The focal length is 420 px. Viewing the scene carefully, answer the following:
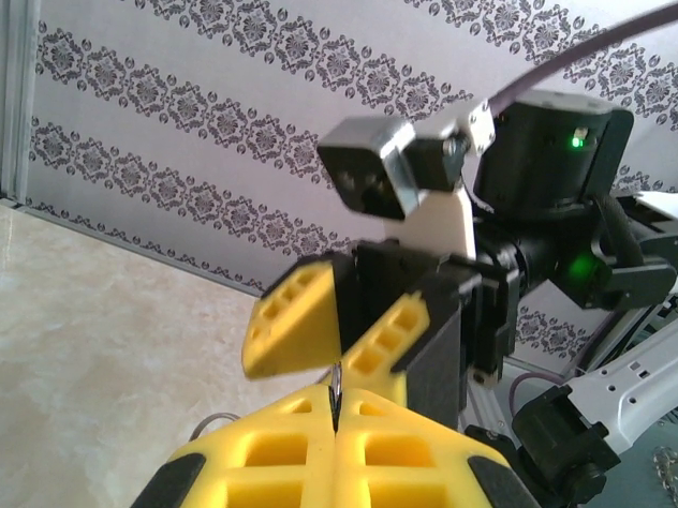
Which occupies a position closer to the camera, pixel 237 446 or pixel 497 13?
pixel 237 446

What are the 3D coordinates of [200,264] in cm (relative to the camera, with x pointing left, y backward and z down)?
(23.5, -71.0, 1.7)

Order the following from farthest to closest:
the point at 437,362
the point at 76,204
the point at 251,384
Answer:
the point at 76,204
the point at 251,384
the point at 437,362

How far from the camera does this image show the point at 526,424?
0.432m

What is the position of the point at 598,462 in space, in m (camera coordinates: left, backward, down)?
(-0.241, -0.390, 0.194)

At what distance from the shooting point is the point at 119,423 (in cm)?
37.7

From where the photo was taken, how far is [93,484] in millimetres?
325

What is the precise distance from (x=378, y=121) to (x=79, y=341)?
0.414 m

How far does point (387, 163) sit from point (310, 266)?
0.071 metres

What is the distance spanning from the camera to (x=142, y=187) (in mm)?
654

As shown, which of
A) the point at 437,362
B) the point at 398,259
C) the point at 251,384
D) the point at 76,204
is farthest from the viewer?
the point at 76,204

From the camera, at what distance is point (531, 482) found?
1.378ft

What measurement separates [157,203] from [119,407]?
36.5 cm

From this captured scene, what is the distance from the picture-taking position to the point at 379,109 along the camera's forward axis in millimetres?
596

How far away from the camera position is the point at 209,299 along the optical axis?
1.900ft

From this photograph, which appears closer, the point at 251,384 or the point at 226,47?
the point at 251,384

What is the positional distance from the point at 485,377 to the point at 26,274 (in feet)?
1.720

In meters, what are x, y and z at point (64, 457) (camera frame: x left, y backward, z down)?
(0.223, -0.335, 0.165)

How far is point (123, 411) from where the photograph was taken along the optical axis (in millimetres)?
389

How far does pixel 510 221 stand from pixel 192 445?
0.215m

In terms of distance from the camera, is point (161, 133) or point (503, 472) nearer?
point (503, 472)

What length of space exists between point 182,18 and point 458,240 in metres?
0.537

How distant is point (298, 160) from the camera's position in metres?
0.629
